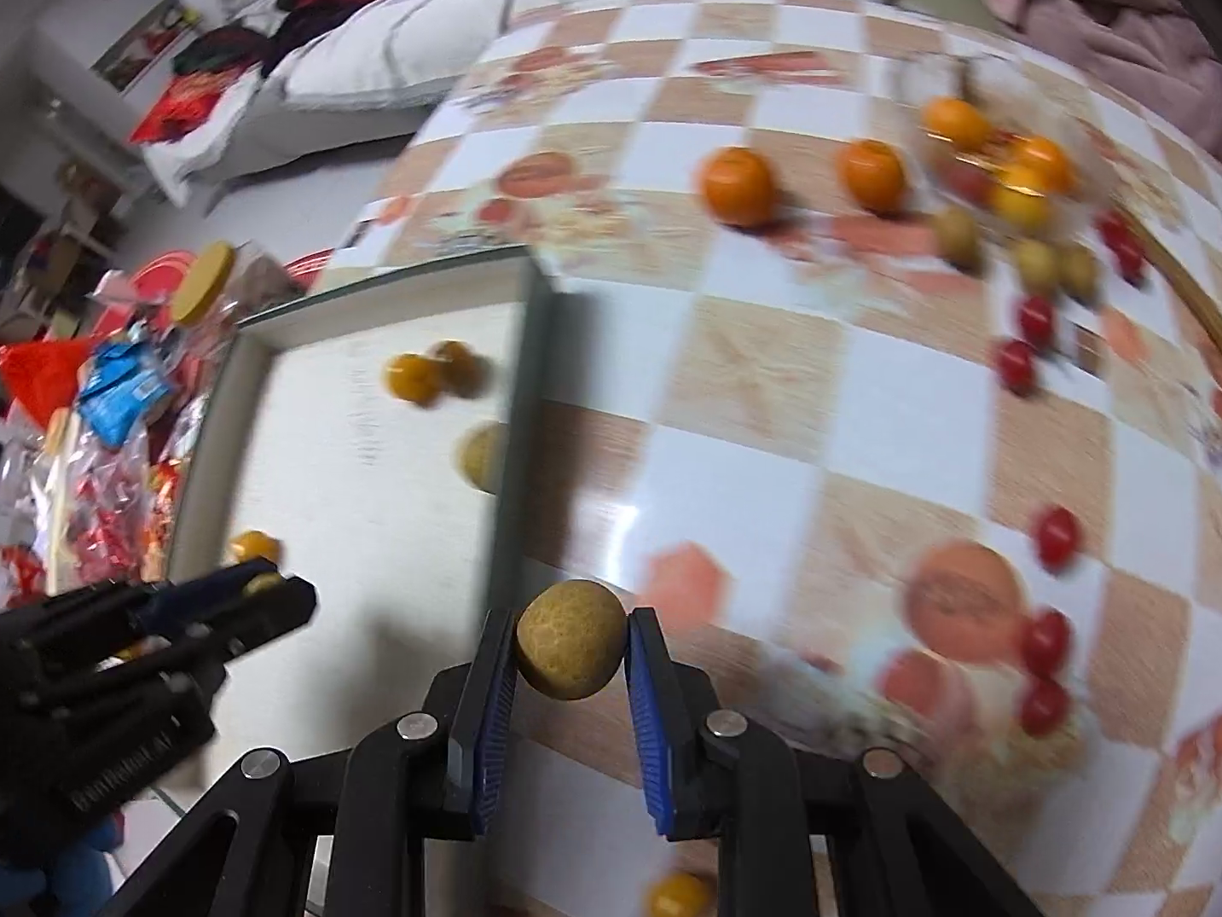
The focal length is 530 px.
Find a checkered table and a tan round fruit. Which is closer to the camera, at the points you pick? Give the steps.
Checkered table: pixel (795, 391), depth ≈ 18.3 cm
Tan round fruit: pixel (570, 648), depth ≈ 10.6 cm
Depths: 10.6 < 18.3
Closer: tan round fruit
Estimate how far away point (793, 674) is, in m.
0.16
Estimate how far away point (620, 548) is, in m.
0.19
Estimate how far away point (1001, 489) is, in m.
0.14
